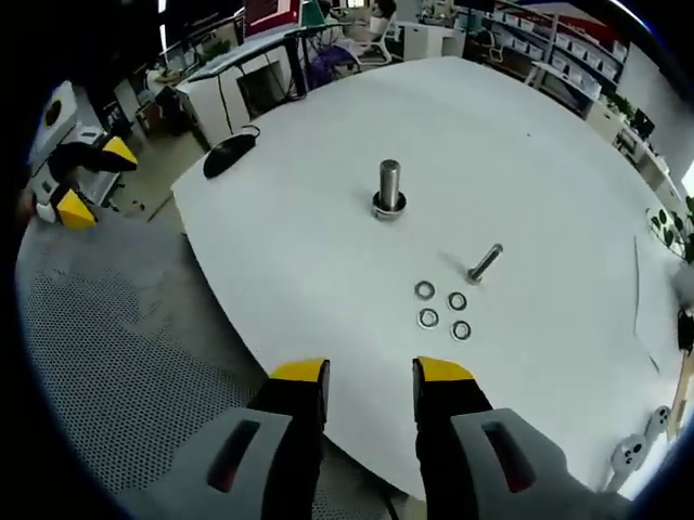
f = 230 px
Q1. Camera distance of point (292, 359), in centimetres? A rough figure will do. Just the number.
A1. 18

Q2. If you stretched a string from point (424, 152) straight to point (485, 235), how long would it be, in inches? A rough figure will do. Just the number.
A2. 6

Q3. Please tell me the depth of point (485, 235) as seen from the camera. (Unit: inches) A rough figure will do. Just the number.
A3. 9

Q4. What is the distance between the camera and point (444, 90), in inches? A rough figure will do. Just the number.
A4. 17

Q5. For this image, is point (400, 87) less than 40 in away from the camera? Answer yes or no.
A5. Yes

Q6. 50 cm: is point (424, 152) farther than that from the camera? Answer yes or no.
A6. No

